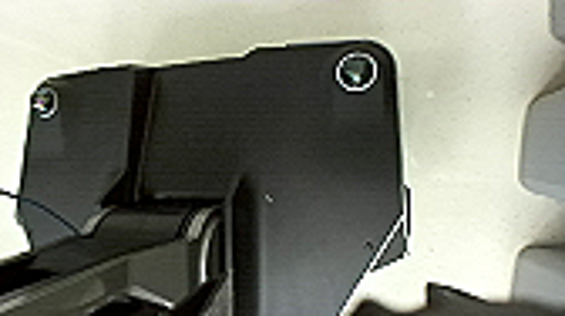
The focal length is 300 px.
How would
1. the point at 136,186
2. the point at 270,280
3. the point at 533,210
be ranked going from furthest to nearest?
the point at 533,210 → the point at 136,186 → the point at 270,280

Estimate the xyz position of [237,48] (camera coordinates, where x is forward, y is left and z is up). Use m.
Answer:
(0.762, 0.112, 0.275)

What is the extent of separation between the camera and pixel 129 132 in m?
0.498

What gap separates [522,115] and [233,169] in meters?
0.592

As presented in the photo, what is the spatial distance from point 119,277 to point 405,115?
602mm

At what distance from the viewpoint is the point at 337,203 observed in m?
0.411

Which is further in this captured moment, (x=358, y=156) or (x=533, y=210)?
(x=533, y=210)

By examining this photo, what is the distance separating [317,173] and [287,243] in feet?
0.344

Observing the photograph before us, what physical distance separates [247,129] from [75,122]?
31.9 centimetres

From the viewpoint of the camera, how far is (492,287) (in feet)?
2.029

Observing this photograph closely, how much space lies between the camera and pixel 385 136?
0.408 meters

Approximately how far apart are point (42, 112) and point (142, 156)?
0.205 metres

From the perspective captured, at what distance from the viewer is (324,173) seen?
1.371ft

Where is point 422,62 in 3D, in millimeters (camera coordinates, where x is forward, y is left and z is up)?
(659, -304, 209)

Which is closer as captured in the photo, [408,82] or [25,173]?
[25,173]

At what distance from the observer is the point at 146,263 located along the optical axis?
0.296 metres

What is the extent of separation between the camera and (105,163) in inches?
19.60

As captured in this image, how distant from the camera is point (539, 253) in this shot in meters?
0.577

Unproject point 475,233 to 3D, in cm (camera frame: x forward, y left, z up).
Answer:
(62.6, -40.1, -15.7)

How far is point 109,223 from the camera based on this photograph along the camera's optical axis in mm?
387

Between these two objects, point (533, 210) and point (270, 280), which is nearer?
point (270, 280)

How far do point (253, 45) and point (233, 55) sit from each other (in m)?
0.057

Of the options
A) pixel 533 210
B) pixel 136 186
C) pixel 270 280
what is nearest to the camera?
pixel 270 280
